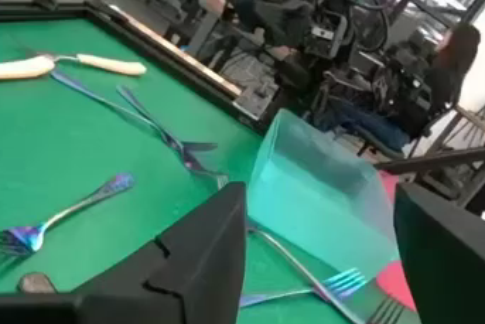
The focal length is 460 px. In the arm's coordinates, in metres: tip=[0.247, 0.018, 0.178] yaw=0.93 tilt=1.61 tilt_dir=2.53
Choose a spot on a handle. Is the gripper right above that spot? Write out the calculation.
Handle: pixel (17, 70)
Spot straight below the gripper: below the image
Error right in the image ≈ -0.210 m
Error up in the image ≈ 0.352 m
Image right, in the arm's axes = (cos(yaw), sin(yaw)) = (cos(0.93), sin(0.93)) = (0.598, 0.802)
Image up, in the arm's axes = (-sin(yaw), cos(yaw)) = (-0.802, 0.598)
Move = error right × image right + error up × image up = -0.210 × (0.598, 0.802) + 0.352 × (-0.802, 0.598) = (-0.408, 0.042) m
Target = tip + move = (0.247, 0.018) + (-0.408, 0.042) = (-0.161, 0.060) m
Length of the move = √((-0.408)² + 0.042²) = 0.410 m
Lined up (within 0.02 m)? 0.410 ≥ 0.02, so no
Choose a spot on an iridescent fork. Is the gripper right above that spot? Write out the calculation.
Iridescent fork: pixel (17, 241)
Spot straight below the gripper: below the image
Error right in the image ≈ -0.087 m
Error up in the image ≈ 0.151 m
Image right, in the arm's axes = (cos(yaw), sin(yaw)) = (cos(0.93), sin(0.93)) = (0.598, 0.802)
Image up, in the arm's axes = (-sin(yaw), cos(yaw)) = (-0.802, 0.598)
Move = error right × image right + error up × image up = -0.087 × (0.598, 0.802) + 0.151 × (-0.802, 0.598) = (-0.173, 0.021) m
Target = tip + move = (0.247, 0.018) + (-0.173, 0.021) = (0.074, 0.039) m
Length of the move = √((-0.173)² + 0.021²) = 0.174 m
Lined up (within 0.02 m)? 0.174 ≥ 0.02, so no
